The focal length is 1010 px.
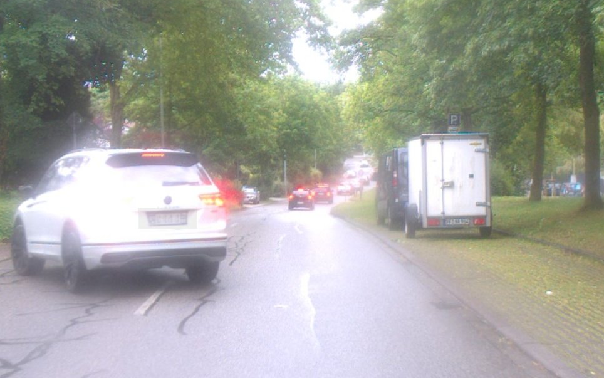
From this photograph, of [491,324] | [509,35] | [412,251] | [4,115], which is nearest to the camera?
[491,324]

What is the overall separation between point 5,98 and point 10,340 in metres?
20.4

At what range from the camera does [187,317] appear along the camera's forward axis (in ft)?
32.5

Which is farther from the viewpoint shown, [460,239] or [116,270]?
[460,239]

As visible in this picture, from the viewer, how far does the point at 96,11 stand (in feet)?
88.5

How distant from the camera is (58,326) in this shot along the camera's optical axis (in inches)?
376

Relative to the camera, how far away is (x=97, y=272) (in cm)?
1149

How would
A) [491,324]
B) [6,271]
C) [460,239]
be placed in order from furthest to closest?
[460,239] > [6,271] > [491,324]

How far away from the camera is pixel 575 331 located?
29.0 feet

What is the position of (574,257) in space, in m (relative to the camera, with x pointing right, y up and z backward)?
(4.14, -1.00, -15.31)

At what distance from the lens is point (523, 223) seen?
22.2 m

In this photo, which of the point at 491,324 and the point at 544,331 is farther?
the point at 491,324

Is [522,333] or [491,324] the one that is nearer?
[522,333]

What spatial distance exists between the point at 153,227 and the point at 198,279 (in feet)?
2.57

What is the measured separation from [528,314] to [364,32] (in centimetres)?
3501

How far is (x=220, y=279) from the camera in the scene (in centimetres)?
1183

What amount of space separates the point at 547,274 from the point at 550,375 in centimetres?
591

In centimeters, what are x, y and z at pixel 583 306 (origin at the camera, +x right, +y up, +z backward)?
(289, -115, -1037)

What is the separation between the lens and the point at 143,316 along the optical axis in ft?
32.6

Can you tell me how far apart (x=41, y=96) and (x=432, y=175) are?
15.0 m

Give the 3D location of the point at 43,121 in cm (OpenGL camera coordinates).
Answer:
(-809, 201, -3188)

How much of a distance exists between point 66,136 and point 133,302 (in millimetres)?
21711

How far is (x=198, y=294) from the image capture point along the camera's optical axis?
11.7 m
